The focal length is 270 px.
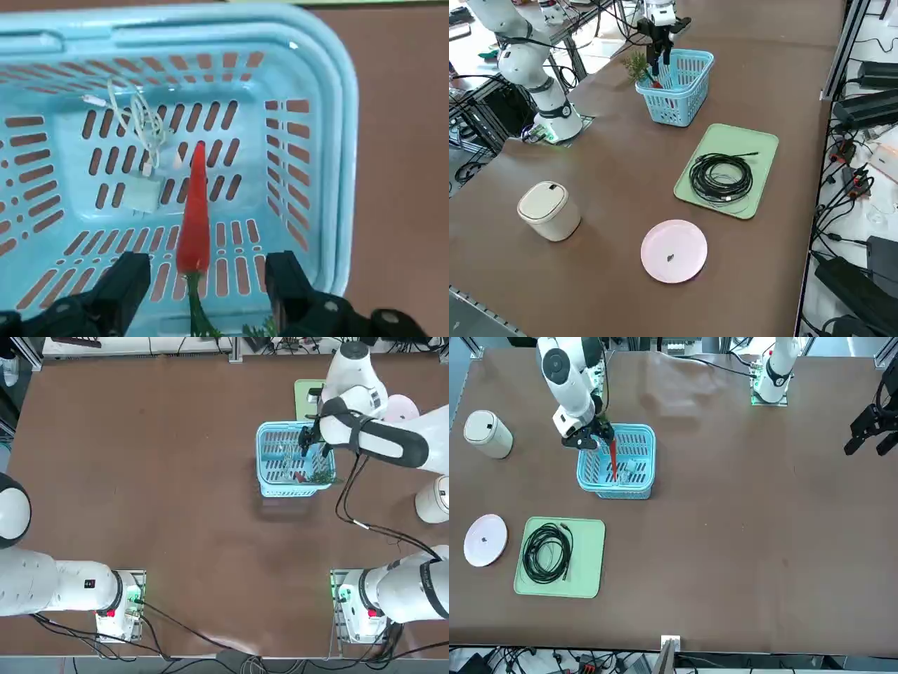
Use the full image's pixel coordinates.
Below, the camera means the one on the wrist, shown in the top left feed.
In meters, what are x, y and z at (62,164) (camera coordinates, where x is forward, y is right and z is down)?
(0.339, -0.206, -0.009)

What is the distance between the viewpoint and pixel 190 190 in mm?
308

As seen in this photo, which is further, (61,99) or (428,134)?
(428,134)

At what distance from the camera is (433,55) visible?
1.075ft

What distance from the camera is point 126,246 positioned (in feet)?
1.02

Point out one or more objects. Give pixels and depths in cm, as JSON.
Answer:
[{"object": "charger", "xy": [143, 195], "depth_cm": 33.7}, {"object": "toy carrot", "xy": [194, 217], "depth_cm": 27.7}, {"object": "blue basket", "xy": [337, 141], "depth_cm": 17.4}]

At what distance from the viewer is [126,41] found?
0.523 feet

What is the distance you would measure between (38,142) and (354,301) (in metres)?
0.48

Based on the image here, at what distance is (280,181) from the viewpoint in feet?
0.94

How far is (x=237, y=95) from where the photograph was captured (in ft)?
1.09

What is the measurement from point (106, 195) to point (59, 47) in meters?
0.23

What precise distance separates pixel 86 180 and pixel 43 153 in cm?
5.8

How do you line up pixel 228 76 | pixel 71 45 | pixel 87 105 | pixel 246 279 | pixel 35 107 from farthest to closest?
pixel 87 105 > pixel 35 107 > pixel 228 76 > pixel 246 279 > pixel 71 45

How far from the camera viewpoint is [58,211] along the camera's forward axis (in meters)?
0.33

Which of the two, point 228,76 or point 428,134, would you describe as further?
point 428,134

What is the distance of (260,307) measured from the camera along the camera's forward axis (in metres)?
0.22

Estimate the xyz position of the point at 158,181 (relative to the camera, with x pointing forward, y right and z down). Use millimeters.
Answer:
(337, -85, 13)

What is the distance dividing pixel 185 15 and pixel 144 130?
20.4 cm
